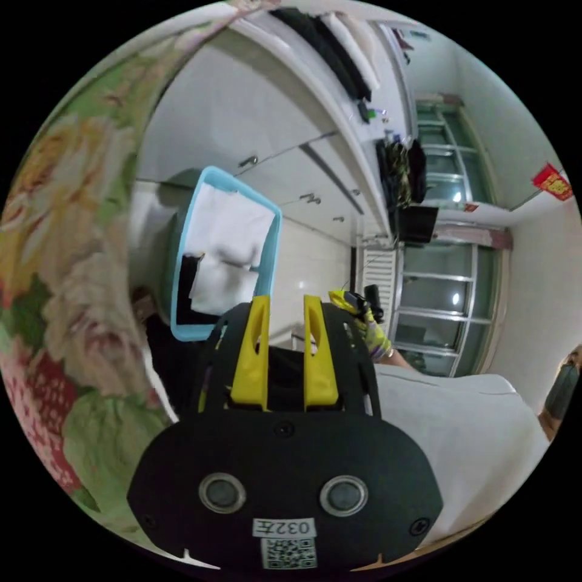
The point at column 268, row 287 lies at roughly 0.7 m from the camera.
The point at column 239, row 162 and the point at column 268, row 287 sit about 0.5 m from each other.
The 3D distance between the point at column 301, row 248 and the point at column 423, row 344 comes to 2.5 m.
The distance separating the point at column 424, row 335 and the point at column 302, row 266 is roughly 2.3 m.
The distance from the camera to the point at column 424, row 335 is 2.2 m.
